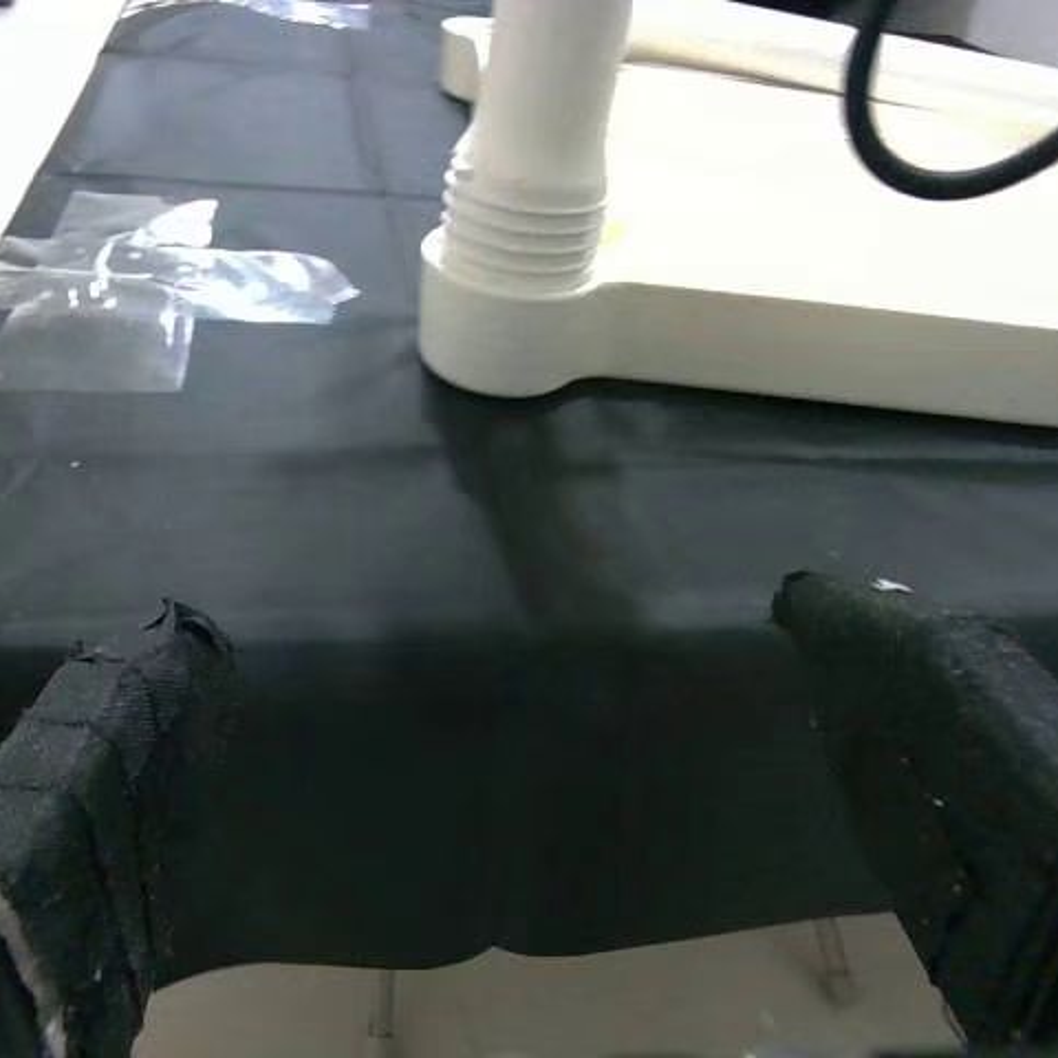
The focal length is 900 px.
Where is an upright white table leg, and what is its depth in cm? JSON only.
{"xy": [536, 109], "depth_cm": 25.1}
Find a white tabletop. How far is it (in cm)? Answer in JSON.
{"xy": [807, 329], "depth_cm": 29.6}
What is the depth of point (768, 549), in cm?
24.4
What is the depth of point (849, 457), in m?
0.287
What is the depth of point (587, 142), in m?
0.260
